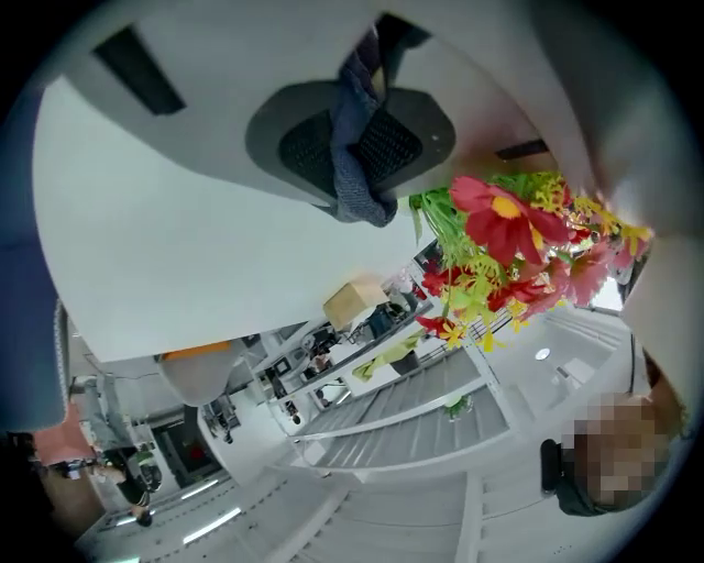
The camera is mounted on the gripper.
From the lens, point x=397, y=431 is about 127 cm away.
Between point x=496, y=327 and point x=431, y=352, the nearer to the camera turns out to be point x=496, y=327.
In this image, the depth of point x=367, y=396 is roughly 151 cm.
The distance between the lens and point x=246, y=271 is 19 cm.
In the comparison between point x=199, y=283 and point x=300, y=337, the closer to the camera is point x=199, y=283.
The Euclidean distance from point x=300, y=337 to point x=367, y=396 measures 96 cm.
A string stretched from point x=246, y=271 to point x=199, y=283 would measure 6 cm.
